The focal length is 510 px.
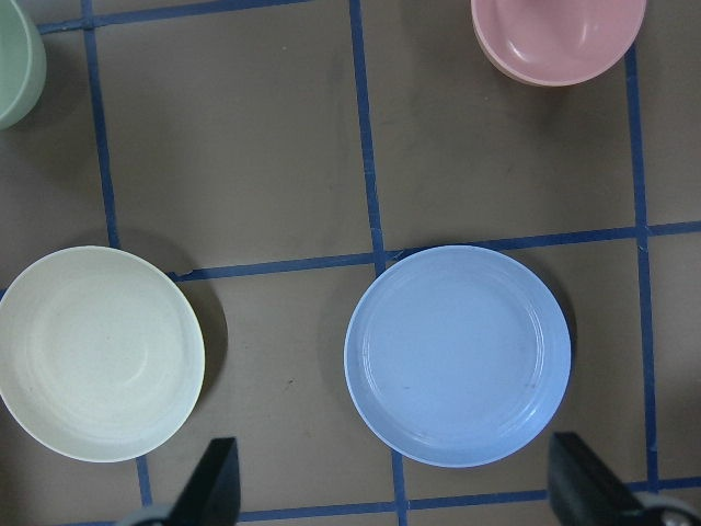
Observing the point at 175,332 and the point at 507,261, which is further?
the point at 175,332

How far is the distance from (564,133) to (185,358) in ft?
1.315

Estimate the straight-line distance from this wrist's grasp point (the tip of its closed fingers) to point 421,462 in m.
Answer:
0.352

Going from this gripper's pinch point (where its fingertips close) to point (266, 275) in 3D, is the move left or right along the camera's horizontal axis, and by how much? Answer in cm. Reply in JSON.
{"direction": "left", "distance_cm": 9.2}

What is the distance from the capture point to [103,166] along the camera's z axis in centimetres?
47.2

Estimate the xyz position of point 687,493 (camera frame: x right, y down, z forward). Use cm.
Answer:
(31.4, 21.7, 47.4)

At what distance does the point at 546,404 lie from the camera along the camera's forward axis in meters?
0.456

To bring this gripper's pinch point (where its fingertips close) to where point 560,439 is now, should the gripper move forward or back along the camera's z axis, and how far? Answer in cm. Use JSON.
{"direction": "back", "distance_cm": 1.9}

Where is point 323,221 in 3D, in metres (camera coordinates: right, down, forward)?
(-0.027, -0.038, 0.469)

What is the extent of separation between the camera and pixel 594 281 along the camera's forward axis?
1.521ft

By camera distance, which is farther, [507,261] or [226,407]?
[226,407]

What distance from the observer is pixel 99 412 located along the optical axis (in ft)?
1.585

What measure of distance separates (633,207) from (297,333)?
12.84 inches

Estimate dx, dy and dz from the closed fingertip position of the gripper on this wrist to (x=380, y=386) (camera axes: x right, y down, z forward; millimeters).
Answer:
(14, 57, 312)

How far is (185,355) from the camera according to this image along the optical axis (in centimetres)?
47.3

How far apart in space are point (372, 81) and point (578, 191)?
210 millimetres

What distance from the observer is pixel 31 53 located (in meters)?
0.418

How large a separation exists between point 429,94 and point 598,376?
301 millimetres

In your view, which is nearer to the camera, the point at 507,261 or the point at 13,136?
the point at 507,261

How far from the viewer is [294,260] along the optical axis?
47.2 centimetres

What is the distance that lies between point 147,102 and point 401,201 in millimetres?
249

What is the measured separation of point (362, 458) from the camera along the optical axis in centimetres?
48.4

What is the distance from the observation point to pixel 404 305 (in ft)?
1.526

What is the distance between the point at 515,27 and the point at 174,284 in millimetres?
383

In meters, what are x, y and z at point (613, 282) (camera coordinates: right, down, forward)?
(0.237, 0.017, 0.463)
